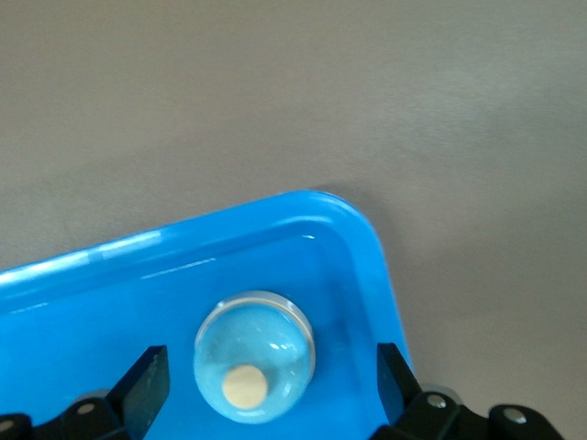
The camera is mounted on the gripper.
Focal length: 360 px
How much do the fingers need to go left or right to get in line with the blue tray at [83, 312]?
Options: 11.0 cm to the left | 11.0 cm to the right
11.0 cm to the left
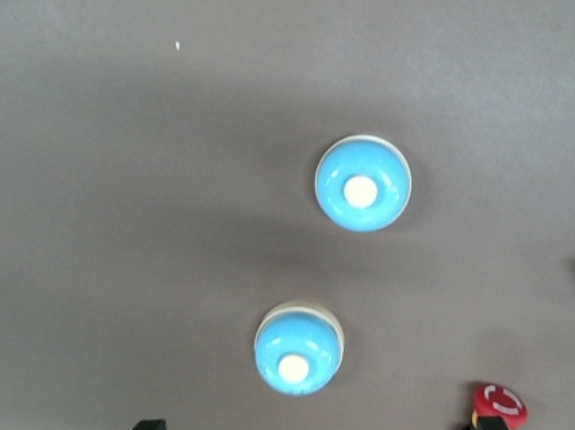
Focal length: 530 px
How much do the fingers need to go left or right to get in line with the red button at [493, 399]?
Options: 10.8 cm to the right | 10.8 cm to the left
10.8 cm to the right
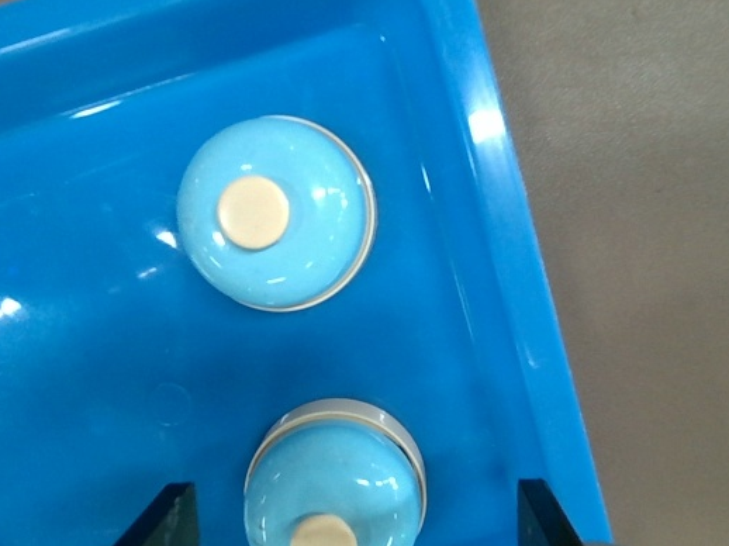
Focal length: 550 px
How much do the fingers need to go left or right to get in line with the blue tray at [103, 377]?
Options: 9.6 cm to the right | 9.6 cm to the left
9.6 cm to the left
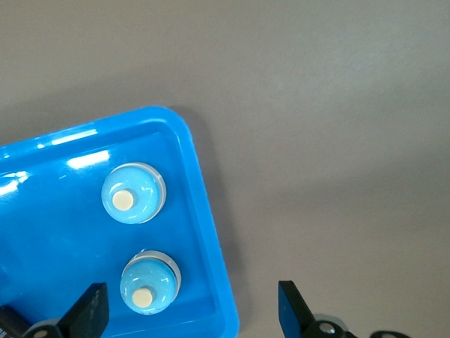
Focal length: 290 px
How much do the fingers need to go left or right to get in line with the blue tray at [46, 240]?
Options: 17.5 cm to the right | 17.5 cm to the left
17.5 cm to the left
